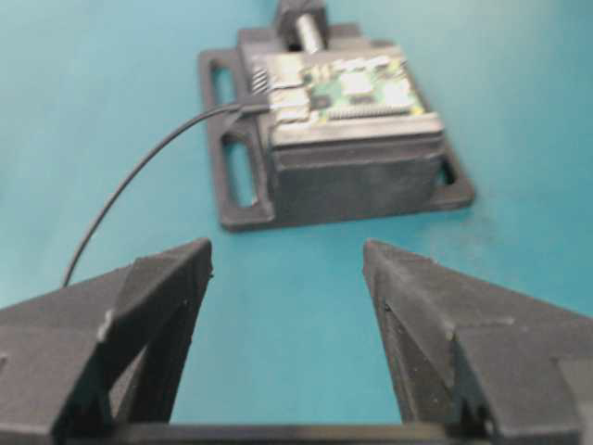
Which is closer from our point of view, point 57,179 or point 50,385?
point 50,385

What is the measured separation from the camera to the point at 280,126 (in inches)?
13.63

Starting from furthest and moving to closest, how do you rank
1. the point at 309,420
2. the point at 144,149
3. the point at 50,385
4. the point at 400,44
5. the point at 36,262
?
the point at 400,44, the point at 144,149, the point at 36,262, the point at 309,420, the point at 50,385

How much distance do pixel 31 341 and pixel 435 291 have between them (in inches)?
2.47

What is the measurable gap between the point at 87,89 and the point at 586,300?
36.4 centimetres

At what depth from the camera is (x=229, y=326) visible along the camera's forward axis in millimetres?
323

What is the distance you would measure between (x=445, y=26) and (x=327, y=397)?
369mm

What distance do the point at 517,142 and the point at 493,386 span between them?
394 mm

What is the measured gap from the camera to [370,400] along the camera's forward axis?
0.978 ft

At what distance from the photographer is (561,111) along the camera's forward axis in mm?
457

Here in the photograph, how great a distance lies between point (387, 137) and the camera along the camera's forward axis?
1.132 ft

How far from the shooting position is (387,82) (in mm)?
376

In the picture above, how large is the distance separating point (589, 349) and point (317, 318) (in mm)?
254

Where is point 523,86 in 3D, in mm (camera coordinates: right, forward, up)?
(183, 476, 114)

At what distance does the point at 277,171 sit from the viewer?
13.11 inches

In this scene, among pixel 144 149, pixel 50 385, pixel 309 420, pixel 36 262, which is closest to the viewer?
pixel 50 385

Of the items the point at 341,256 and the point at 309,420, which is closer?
the point at 309,420

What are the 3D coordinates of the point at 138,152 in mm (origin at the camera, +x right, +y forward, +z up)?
(-104, 404, 52)

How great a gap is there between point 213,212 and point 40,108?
6.29 inches

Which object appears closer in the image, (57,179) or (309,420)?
(309,420)

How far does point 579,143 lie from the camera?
433 mm

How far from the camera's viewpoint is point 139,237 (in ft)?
1.169

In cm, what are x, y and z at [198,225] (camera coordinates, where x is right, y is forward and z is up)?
(-5.7, 36.5, 0.3)
